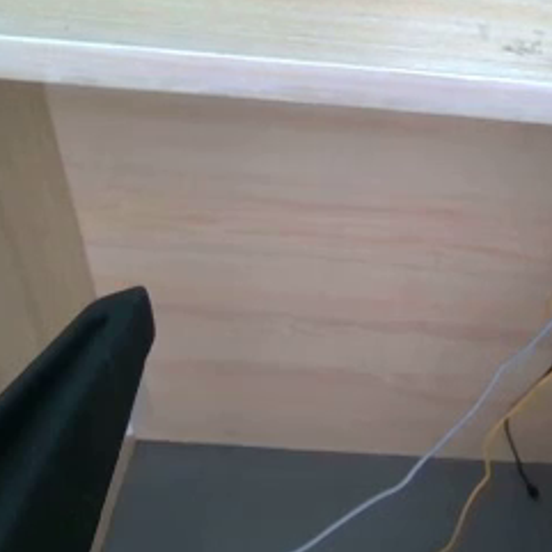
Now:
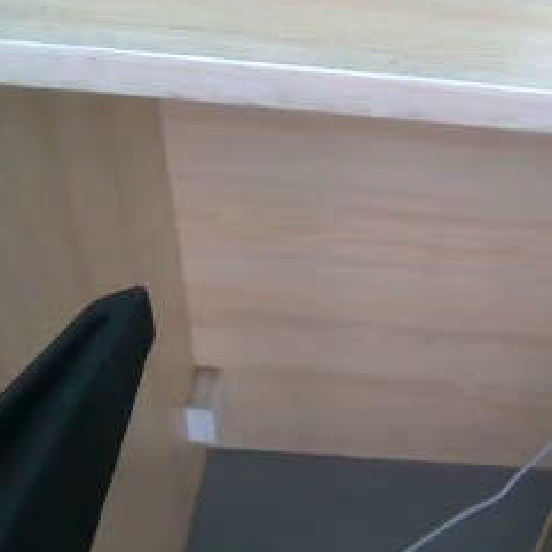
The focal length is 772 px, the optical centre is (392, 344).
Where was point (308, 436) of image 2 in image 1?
[231, 427]
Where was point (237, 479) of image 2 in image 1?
[160, 470]
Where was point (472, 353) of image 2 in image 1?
[384, 343]
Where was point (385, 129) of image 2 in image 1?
[271, 117]
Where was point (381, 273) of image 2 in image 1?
[283, 262]
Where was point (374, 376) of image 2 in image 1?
[289, 366]
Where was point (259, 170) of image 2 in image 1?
[151, 159]
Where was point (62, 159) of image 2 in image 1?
out of view
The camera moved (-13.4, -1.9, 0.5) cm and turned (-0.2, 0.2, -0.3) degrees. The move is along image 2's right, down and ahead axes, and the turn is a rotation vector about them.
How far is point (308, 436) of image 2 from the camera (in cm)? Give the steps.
In image 1: (231, 427)
Lens distortion: small
Corrected for the turn = (231, 427) rotated by (0.2, -0.2, 0.3) degrees = (228, 423)
Shift in x = 228 - 308 = -80 px
Pixels from centre = 228 - 392 = -164 px
Depth = (focal length * move right - pixels from centre * move ahead) / shift = (772 * (-13.4) - (-164) * 0.5) / (-80) = (-10344.8 - (-82)) / (-80) = -10262.8 / (-80) = 128.3 cm
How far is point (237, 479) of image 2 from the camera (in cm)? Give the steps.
In image 1: (160, 470)
Lens distortion: small
Corrected for the turn = (160, 470) rotated by (0.2, -0.2, 0.3) degrees = (157, 466)
Shift in x = 157 - 237 = -80 px
Pixels from centre = 157 - 392 = -235 px
Depth = (focal length * move right - pixels from centre * move ahead) / shift = (772 * (-13.4) - (-235) * 0.5) / (-80) = (-10344.8 - (-117.5)) / (-80) = -10227.3 / (-80) = 127.8 cm
